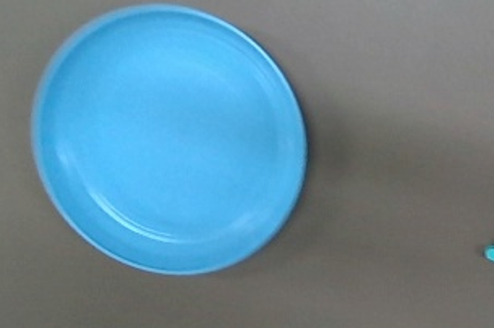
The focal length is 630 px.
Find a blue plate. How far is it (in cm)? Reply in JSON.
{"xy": [169, 141], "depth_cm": 46.4}
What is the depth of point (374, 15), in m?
0.444
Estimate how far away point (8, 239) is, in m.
0.493
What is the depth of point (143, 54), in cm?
45.0
